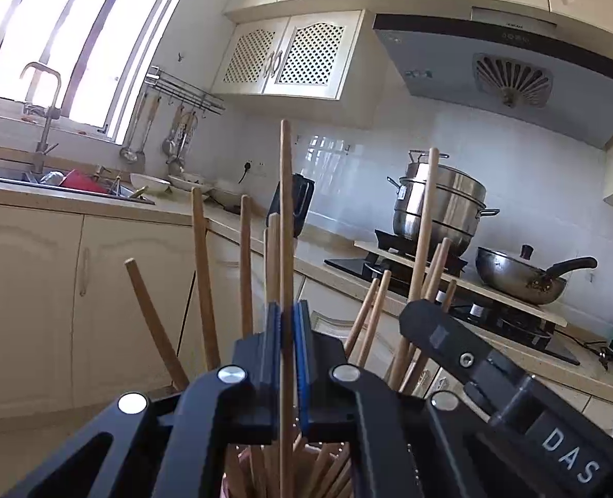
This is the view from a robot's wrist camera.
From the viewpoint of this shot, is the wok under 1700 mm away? yes
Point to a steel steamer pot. (x=446, y=201)
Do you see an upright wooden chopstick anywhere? yes
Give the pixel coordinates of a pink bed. not in frame
